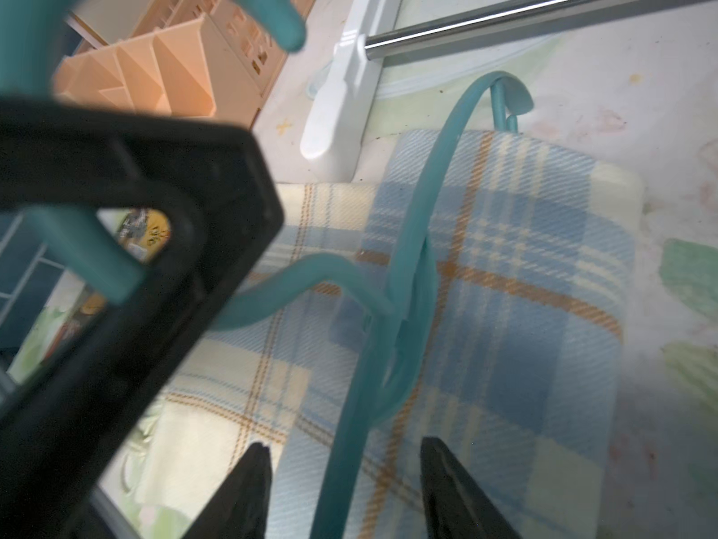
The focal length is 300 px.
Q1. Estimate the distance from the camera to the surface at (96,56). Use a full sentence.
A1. From the viewpoint of this photo, the surface at (96,56) is 14.8 inches away.

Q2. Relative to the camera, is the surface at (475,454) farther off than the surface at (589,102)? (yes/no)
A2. no

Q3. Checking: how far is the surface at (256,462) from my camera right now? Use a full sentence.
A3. The photo places the surface at (256,462) at a depth of 3.2 inches.

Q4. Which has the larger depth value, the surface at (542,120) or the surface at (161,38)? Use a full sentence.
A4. Of the surface at (542,120) and the surface at (161,38), the camera is farther from the surface at (161,38).

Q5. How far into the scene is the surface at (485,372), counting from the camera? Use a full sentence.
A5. Looking through the camera, the surface at (485,372) is about 6.2 inches away.

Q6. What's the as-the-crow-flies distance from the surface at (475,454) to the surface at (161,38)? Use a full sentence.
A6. Taking depth into account, the surface at (475,454) and the surface at (161,38) are 17.2 inches apart.

